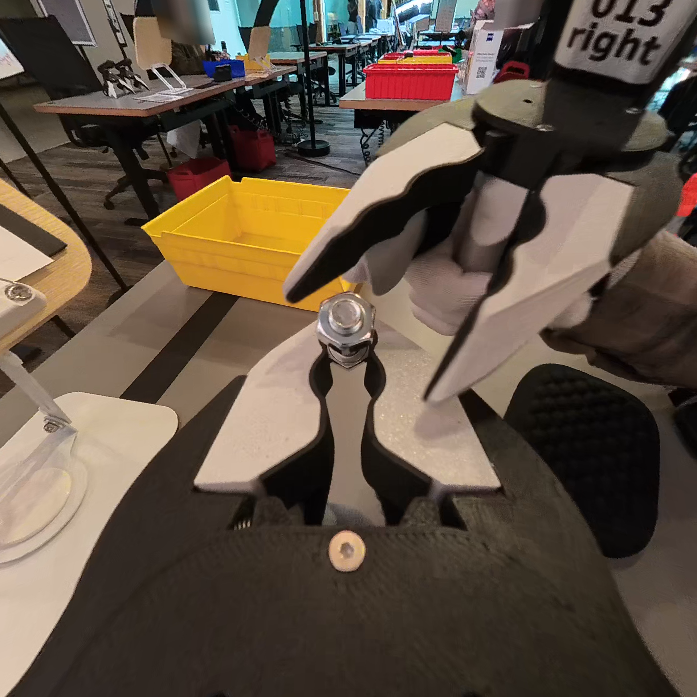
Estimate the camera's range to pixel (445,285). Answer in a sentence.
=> By my estimate, pixel (445,285) is 5.7 inches from the camera.
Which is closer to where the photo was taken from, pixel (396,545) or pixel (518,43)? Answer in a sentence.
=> In the comparison between pixel (396,545) and pixel (518,43), the closer to the camera is pixel (396,545).
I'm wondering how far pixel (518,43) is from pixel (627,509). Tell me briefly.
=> Straight-line distance, pixel (627,509) to pixel (518,43): 113.7 inches.
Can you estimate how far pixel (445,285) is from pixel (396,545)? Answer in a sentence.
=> The vector from pixel (396,545) to pixel (445,285) has a length of 4.8 inches.
